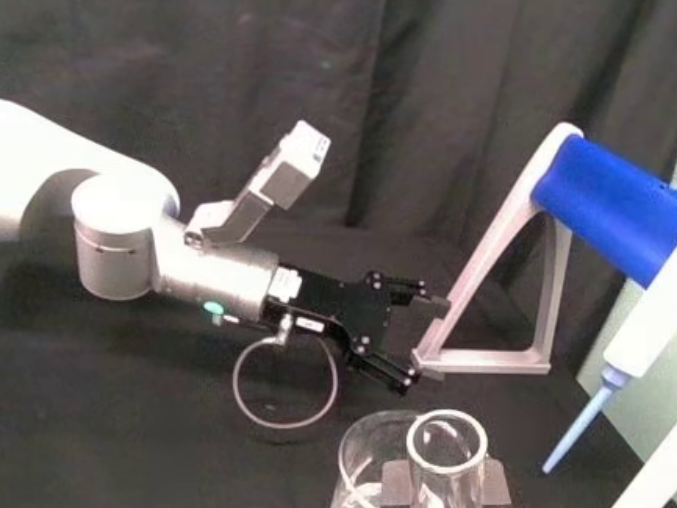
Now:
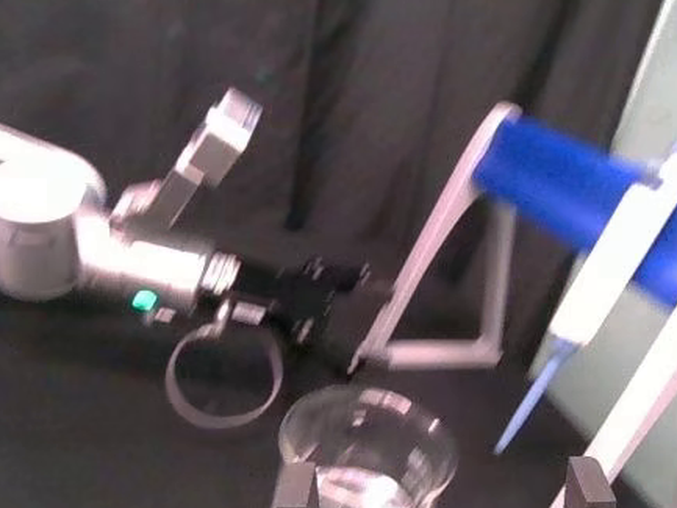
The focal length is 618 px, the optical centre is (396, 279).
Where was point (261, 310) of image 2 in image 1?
[321, 324]
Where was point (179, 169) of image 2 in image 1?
[252, 189]
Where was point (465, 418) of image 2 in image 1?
[514, 434]
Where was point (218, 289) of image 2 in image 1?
[282, 300]
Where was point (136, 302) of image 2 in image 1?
[207, 307]
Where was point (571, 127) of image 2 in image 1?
[637, 131]
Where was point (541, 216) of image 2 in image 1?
[599, 242]
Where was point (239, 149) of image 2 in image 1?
[311, 176]
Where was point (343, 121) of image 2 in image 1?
[406, 120]
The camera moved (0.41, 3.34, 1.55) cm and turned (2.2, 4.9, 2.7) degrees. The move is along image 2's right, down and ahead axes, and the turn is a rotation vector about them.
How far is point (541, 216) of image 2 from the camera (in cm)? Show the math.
Match in image 1: (599, 242)
Lens distortion: small
With the camera's turn undone = (599, 242) rotated by (-2.2, -4.9, -2.7) degrees = (540, 258)
Disparity in y = 258 − 216 = 42 px
Pixels from centre = 258 − 279 = -21 px
Depth = (focal length × move down − pixels from centre × move ahead) ÷ disparity = (618 × 3.34 − (-21) × 1.55) ÷ 42 = (2064.12 − (-32.55)) ÷ 42 = 2096.67 ÷ 42 = 49.9 cm
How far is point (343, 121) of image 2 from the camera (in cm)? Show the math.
Match in image 1: (406, 120)
Lens distortion: small
With the camera's turn undone = (406, 120) rotated by (-2.2, -4.9, -2.7) degrees = (346, 146)
Disparity in y = 146 − 121 = 25 px
Pixels from centre = 146 − 279 = -133 px
Depth = (focal length × move down − pixels from centre × move ahead) ÷ disparity = (618 × 3.34 − (-133) × 1.55) ÷ 25 = (2064.12 − (-206.15)) ÷ 25 = 2270.27 ÷ 25 = 90.8 cm
